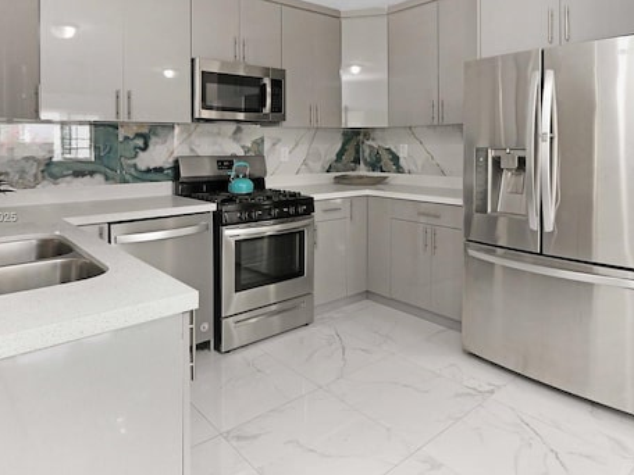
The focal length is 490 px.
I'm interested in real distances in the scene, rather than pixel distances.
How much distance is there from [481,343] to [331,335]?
94 cm

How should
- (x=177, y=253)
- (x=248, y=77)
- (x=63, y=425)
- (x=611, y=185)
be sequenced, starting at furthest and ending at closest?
1. (x=248, y=77)
2. (x=177, y=253)
3. (x=611, y=185)
4. (x=63, y=425)

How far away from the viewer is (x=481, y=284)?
287 cm

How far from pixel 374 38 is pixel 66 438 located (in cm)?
370

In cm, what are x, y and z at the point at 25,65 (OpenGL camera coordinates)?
(-145, 85, -232)

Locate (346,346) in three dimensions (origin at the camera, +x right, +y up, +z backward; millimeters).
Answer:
(183, -685, -3146)

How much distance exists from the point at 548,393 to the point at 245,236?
1846 millimetres

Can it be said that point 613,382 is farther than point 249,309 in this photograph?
No

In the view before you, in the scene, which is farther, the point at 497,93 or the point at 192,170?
the point at 192,170

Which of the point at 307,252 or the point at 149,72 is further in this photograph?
the point at 307,252

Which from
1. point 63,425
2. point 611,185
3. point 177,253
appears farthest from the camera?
point 177,253

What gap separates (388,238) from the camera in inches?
147

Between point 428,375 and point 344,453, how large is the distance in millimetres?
888

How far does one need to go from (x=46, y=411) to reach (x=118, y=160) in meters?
2.45

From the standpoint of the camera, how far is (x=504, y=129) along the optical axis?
2613 millimetres

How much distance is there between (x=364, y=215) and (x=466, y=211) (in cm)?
109

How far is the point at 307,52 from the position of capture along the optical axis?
3727 millimetres

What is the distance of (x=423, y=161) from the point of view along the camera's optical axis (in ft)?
13.4

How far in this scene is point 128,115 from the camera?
111 inches

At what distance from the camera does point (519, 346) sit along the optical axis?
2717 mm

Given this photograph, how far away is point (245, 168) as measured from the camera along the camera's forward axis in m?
3.57

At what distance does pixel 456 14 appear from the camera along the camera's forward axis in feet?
11.2

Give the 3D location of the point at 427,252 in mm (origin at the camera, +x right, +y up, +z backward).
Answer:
(761, -98, -3474)
